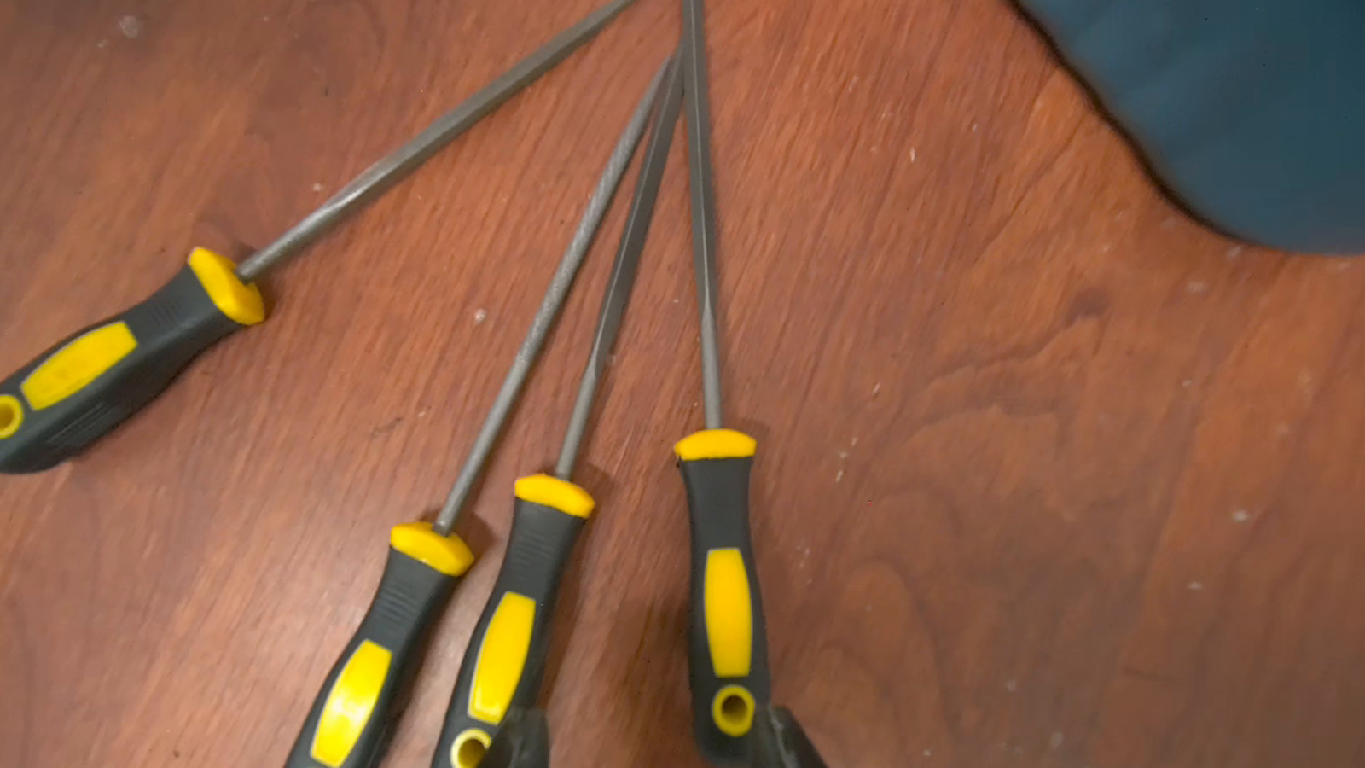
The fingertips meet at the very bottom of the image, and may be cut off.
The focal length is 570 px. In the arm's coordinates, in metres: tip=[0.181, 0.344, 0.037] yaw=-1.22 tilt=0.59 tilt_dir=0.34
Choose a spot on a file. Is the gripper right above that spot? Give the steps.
File: pixel (723, 608)
Where the gripper would land: (665, 693)
Gap right in the image ≈ 0.011 m
Gap up in the image ≈ 0.018 m
Image right, in the arm's axes = (cos(yaw), sin(yaw)) = (cos(-1.22), sin(-1.22)) = (0.344, -0.939)
Image up, in the arm's axes = (-sin(yaw), cos(yaw)) = (0.939, 0.344)
Move = gap right × image right + gap up × image up = 0.011 × (0.344, -0.939) + 0.018 × (0.939, 0.344) = (0.021, -0.004) m
Target = tip + move = (0.181, 0.344) + (0.021, -0.004) = (0.202, 0.340) m
Distance to move = √(0.021² + (-0.004)²) = 0.021 m
Lined up (within 0.02 m)? 0.021 ≥ 0.02, so no
